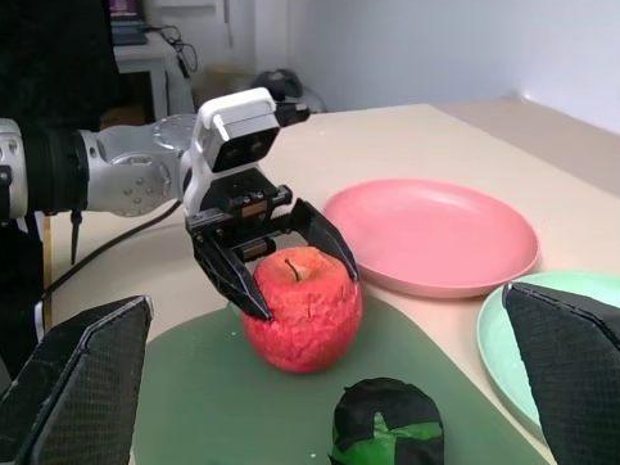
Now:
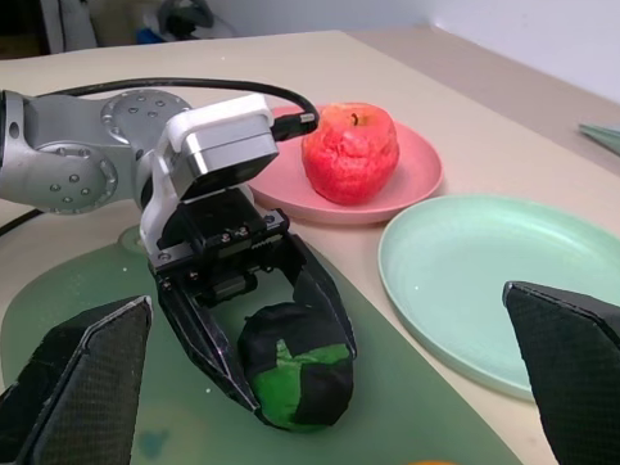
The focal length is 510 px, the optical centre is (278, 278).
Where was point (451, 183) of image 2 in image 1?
[547, 259]
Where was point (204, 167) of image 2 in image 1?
moved
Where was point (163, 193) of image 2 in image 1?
moved
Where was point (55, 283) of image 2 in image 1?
[173, 343]
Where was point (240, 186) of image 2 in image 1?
moved
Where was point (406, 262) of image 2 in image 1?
[503, 338]
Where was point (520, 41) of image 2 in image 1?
[616, 114]
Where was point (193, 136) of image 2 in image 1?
moved
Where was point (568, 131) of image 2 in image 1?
out of view
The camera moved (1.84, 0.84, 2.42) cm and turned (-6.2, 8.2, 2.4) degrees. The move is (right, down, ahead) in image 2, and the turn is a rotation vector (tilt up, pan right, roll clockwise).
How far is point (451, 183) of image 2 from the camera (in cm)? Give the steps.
In image 1: (547, 259)
Lens distortion: small
Without the rotation = (547, 259) rotated by (6.2, -8.2, -2.4) degrees = (460, 197)
Shift in y = 197 - 183 = 14 px
Pixels from centre = 197 - 278 = -81 px
Depth = (focal length · move down - pixels from centre · move ahead) / shift = (510 · 0.84 - (-81) · 2.42) / 14 = (428.4 - (-196.02)) / 14 = 624.42 / 14 = 44.6 cm
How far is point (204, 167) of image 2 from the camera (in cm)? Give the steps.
In image 1: it moved, so can't triangulate
Depth ≈ 21.0 cm
